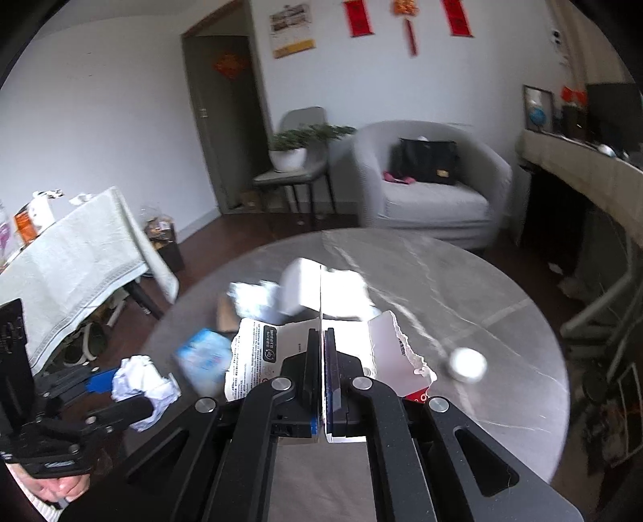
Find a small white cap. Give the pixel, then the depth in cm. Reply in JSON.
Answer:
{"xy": [466, 363], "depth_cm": 16.9}

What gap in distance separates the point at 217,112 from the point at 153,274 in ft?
6.845

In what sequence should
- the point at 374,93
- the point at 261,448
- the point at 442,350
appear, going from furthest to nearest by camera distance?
1. the point at 374,93
2. the point at 442,350
3. the point at 261,448

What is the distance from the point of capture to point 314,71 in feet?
4.080

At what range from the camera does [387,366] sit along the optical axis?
115 mm

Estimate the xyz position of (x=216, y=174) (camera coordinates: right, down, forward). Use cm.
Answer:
(-104.5, -97.0, 217.2)

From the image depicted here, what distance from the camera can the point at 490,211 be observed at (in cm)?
87.3

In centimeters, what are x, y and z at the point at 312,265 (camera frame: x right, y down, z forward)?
(-0.8, -0.5, 24.1)

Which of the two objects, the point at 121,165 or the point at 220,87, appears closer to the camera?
the point at 121,165

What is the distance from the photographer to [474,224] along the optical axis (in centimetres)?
91.5

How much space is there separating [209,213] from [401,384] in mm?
2520

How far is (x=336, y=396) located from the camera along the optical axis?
7.4cm

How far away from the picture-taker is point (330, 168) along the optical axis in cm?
161.8

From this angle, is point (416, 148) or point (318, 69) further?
point (318, 69)

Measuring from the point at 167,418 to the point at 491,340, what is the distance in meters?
0.319

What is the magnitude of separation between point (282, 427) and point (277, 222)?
1914 mm

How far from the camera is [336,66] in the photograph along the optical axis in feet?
3.861

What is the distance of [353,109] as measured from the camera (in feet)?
4.336

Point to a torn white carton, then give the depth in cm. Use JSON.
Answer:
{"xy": [386, 353], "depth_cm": 12.1}
